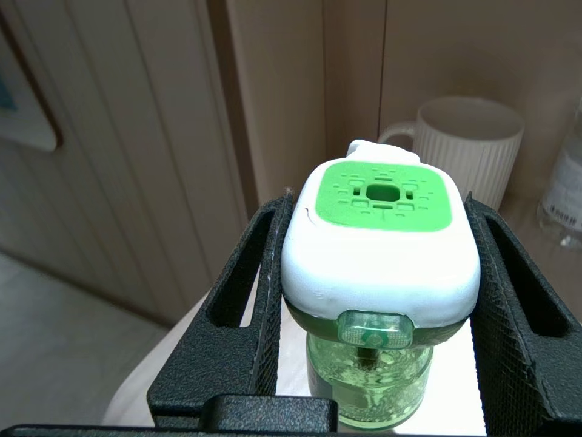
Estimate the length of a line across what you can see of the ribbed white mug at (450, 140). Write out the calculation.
Physical size ~ 10.5 cm
Endpoints: (401, 123), (514, 162)
Size in pixels = sqrt((514 - 401)**2 + (162 - 123)**2) = 120 px
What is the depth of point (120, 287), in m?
1.16
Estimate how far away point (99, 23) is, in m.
0.57
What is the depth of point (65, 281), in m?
1.32
